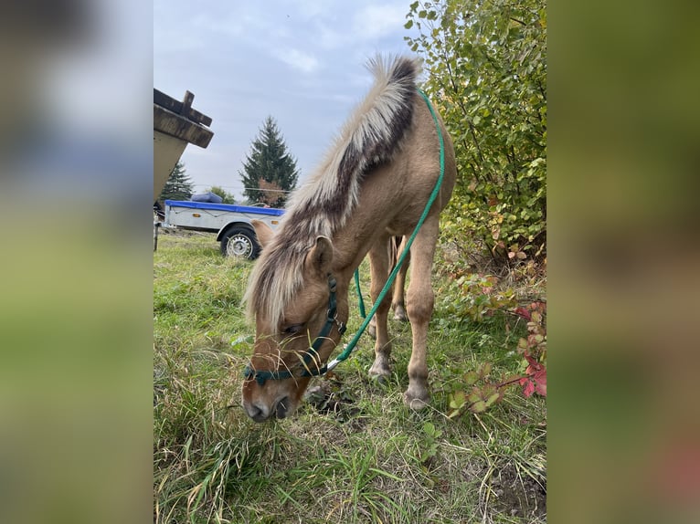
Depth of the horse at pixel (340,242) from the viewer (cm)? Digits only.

121

